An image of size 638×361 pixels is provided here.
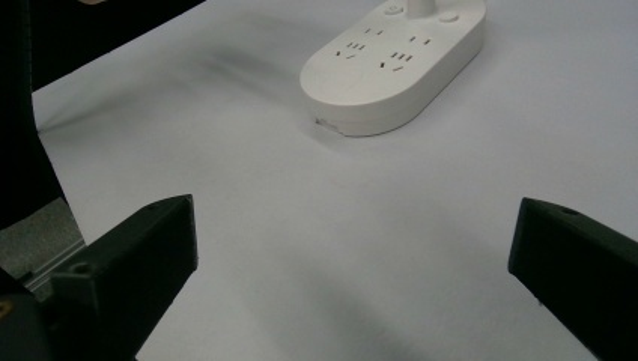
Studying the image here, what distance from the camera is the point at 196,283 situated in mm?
196

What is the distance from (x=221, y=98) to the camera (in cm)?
32.3

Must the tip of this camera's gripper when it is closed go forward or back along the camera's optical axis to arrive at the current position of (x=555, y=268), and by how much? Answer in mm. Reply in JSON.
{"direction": "back", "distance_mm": 38}

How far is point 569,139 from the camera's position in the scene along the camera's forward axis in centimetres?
19.5

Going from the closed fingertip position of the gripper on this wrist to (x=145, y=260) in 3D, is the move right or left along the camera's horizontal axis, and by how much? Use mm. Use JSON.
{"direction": "left", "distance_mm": 47}

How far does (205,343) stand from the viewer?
17.2 centimetres

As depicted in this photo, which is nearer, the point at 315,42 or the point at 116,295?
the point at 116,295

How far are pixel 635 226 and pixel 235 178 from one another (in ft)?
0.77

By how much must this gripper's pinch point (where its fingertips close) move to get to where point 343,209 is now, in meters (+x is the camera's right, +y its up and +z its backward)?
(0.007, -0.009, -0.091)

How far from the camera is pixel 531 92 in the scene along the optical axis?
22.6 centimetres

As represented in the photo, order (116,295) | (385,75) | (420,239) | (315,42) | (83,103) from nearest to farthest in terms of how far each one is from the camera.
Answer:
(116,295) < (420,239) < (385,75) < (315,42) < (83,103)

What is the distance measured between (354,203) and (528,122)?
0.12m

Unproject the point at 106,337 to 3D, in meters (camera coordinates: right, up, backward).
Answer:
(-0.040, -0.030, -0.061)

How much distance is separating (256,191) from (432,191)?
0.12m

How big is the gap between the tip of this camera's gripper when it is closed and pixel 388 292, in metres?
0.08

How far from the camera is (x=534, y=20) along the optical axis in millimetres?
277

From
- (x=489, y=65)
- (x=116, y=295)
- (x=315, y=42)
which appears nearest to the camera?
(x=116, y=295)

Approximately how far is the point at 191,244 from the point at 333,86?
0.17 metres

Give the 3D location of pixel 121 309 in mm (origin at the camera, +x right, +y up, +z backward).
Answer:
(-39, -26, -65)

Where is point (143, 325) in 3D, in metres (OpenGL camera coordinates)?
(-0.039, -0.032, -0.072)

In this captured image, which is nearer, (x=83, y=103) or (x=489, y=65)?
(x=489, y=65)

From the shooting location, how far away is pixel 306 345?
159 mm

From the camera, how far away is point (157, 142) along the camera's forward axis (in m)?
0.30

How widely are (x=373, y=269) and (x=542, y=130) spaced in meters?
0.14

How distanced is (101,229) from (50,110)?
0.27 meters

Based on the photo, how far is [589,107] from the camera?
0.20m

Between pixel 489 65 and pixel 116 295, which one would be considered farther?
pixel 489 65
